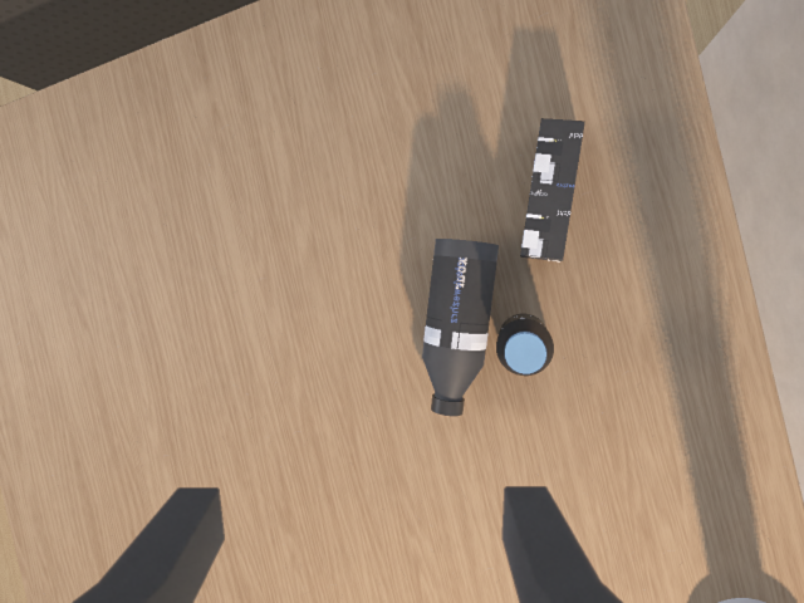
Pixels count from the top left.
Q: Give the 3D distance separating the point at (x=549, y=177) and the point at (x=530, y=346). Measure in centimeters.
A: ~15 cm
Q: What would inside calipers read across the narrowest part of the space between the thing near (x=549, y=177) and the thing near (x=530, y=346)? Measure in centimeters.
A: ~5 cm
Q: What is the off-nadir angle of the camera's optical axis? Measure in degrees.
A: ~13°
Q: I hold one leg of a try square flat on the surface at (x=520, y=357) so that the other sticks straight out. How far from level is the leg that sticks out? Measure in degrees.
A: ~90°
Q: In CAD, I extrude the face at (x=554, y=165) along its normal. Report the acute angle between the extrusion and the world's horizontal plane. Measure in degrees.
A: ~90°
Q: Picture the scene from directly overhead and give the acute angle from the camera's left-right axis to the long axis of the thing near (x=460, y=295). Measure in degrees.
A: ~84°
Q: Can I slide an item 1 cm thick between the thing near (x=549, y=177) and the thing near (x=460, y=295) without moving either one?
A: yes
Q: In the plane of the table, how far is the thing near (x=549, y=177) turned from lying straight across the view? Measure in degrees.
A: ~82°
